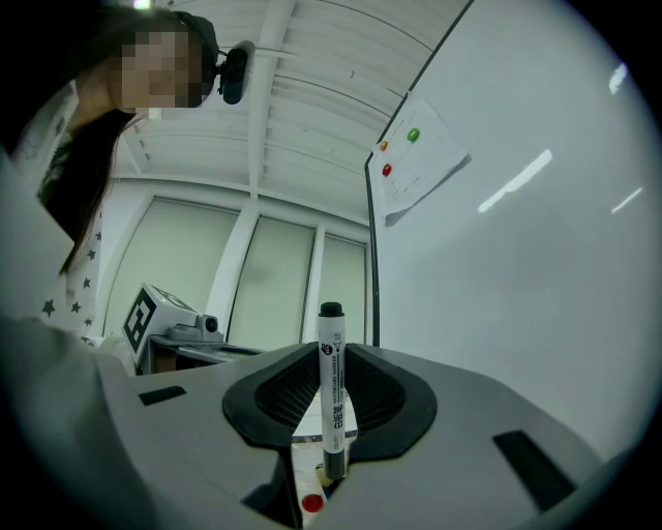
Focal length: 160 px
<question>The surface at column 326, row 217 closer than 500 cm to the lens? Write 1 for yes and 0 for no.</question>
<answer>1</answer>
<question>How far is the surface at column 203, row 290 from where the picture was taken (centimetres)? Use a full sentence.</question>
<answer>From where the picture was taken, the surface at column 203, row 290 is about 143.8 cm away.</answer>
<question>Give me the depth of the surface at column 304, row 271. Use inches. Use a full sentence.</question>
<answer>From the viewpoint of this photo, the surface at column 304, row 271 is 73.3 in away.</answer>
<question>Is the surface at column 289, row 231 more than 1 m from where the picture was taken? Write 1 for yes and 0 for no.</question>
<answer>1</answer>
